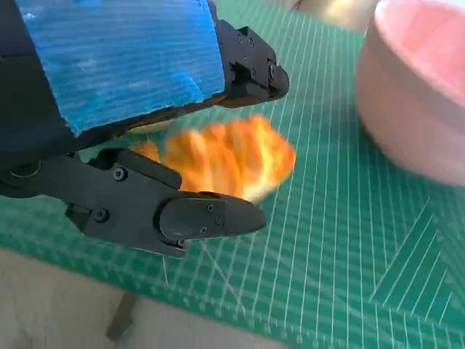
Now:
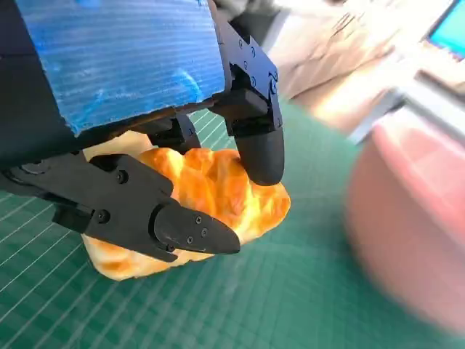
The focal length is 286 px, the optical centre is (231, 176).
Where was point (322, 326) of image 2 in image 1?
[349, 201]
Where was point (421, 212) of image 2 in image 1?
[421, 85]
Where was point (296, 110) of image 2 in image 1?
[301, 17]
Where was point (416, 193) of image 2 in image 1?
[415, 68]
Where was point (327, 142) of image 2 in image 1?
[338, 42]
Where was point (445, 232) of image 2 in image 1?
[443, 96]
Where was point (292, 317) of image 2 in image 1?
[322, 198]
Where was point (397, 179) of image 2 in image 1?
[396, 60]
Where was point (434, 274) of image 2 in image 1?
[439, 137]
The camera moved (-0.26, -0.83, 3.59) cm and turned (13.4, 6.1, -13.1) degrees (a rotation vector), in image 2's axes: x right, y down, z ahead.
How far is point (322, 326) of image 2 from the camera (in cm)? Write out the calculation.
Same point in image 1: (349, 201)
Lens distortion: small
Corrected for the turn = (349, 201) rotated by (-13.4, -6.1, 13.1) degrees = (304, 292)
Parallax in y = 292 - 326 = -34 px
Pixels from centre = 292 - 176 = 116 px
Depth = (focal length * move down - pixels from centre * move ahead) / parallax = (286 * (-0.83) - 116 * 3.59) / (-34) = (-237.38 - 416.44) / (-34) = -653.82 / (-34) = 19.2 cm
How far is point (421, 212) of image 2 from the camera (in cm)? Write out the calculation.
Same point in image 1: (421, 85)
Lens distortion: small
Corrected for the turn = (421, 85) rotated by (-13.4, -6.1, 13.1) degrees = (382, 195)
Parallax in x = 382 - 421 = -39 px
Pixels from centre = 382 - 231 = 151 px
Depth = (focal length * move right - pixels from centre * move ahead) / parallax = (286 * (-0.26) - 151 * 3.59) / (-39) = (-74.36 - 542.09) / (-39) = -616.45 / (-39) = 15.8 cm
